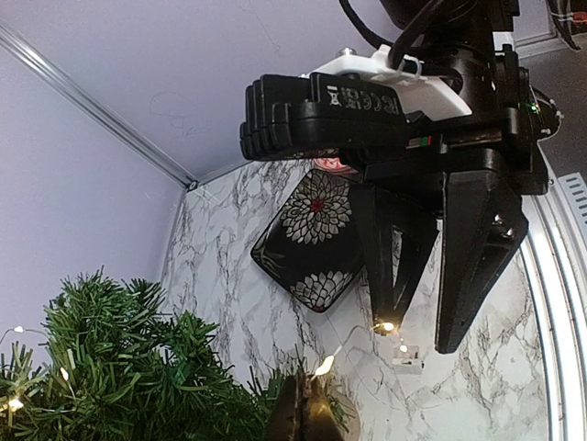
What's the 3D distance point [308, 217] to point [56, 219]? In centimetres, please. A rough figure will do.
53 centimeters

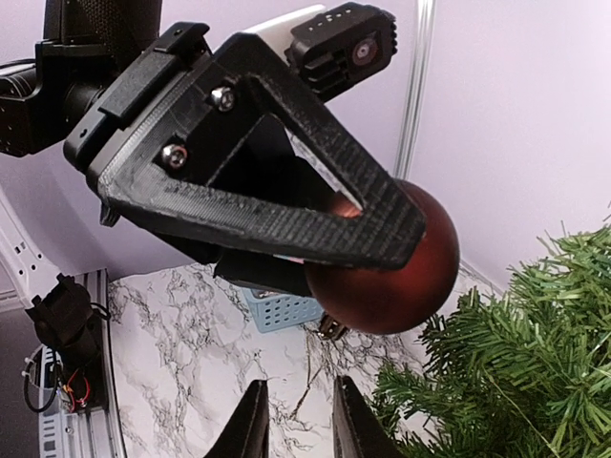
What's the 3D distance point [348, 208] to point [441, 275]? In centimetres, please. A rough figure will do.
3 centimeters

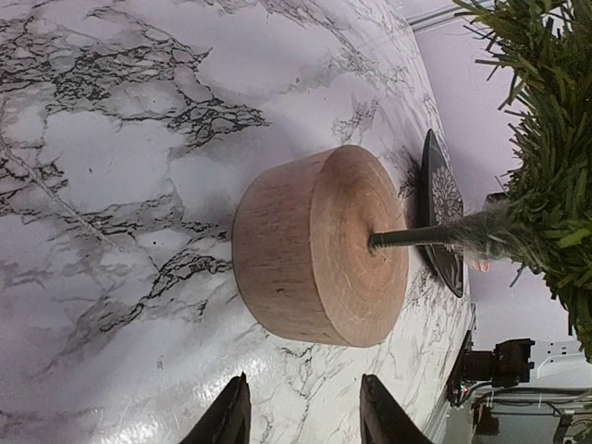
What's the 3D distance point [351, 127] to point [412, 239]? In centimetres, please. A rough figure will do.
15 centimeters

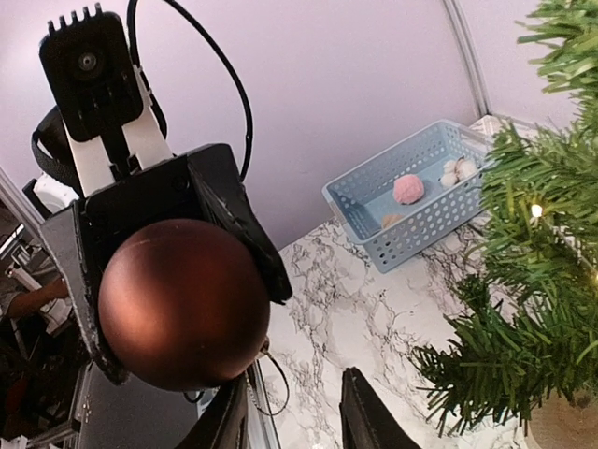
What's the 3D distance point [209, 392] to point [147, 408]? In centimetres, please. A rough figure will do.
16 centimeters

